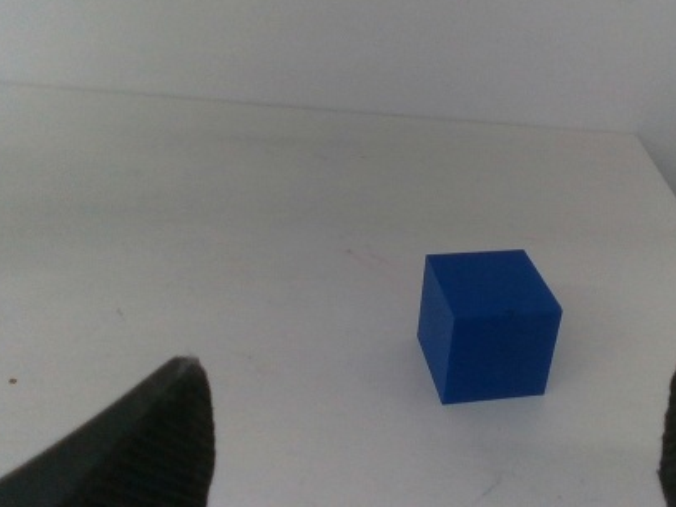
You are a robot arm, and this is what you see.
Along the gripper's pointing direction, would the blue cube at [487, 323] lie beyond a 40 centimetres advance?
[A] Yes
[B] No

B

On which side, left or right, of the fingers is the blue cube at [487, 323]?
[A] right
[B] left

A

